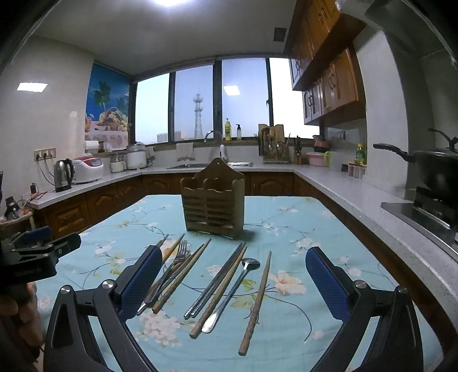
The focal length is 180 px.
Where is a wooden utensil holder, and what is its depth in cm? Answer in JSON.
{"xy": [213, 205], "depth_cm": 40.6}
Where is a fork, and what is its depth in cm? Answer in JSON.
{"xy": [167, 274], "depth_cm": 27.4}
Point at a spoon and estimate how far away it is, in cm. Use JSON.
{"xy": [230, 294], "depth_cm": 23.5}
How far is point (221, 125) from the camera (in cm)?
206.6
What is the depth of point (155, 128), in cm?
217.5
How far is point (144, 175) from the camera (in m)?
1.57
